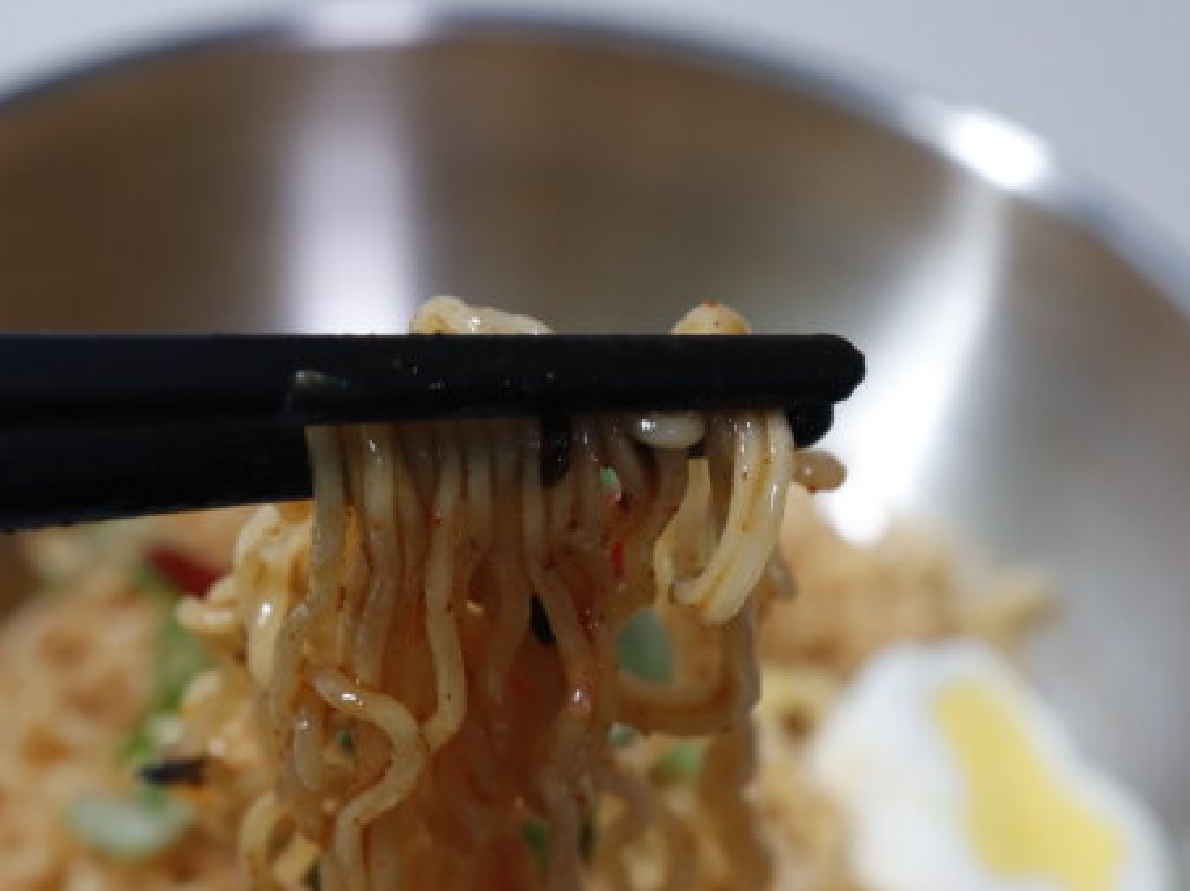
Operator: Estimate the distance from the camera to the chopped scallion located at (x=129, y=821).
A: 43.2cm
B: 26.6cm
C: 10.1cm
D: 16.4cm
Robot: B
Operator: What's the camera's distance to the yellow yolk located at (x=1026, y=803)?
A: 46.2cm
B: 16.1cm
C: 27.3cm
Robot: C
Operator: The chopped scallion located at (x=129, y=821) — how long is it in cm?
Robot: 1.5cm
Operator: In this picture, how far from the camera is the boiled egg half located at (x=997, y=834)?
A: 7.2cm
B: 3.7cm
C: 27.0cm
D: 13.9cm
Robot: C
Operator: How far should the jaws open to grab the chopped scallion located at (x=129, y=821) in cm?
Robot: 0.7cm
